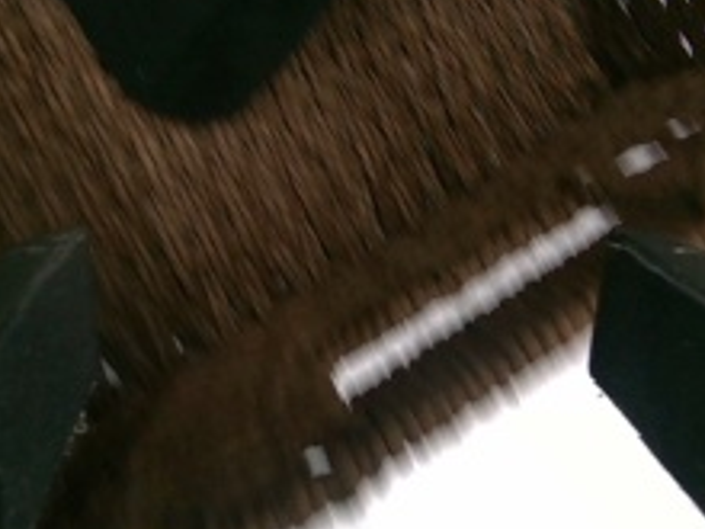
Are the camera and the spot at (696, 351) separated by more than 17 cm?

no

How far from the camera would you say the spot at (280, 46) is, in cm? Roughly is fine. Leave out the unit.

22

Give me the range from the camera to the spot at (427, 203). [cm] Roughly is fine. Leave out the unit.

24

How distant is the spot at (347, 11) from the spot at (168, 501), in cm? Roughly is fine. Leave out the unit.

16

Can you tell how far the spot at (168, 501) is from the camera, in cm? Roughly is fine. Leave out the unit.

14

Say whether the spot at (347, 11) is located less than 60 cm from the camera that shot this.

yes

